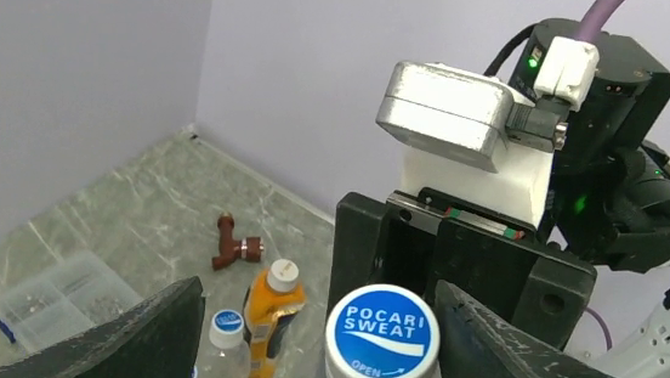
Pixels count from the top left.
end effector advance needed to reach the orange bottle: 210 millimeters
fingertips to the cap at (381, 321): 23 millimeters
